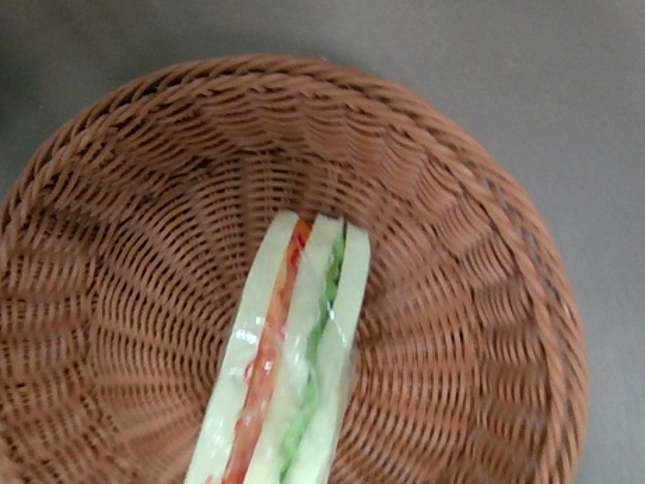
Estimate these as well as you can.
Which sits further from the lens, the surface at [109, 298] or the sandwich at [277, 404]? -> surface at [109, 298]
The sandwich at [277, 404] from the surface at [109, 298], distance? I need it in inches. Leave out the unit. -> 5.7
which one is more distant the surface at [556, 364] or the surface at [100, 16] -> surface at [100, 16]
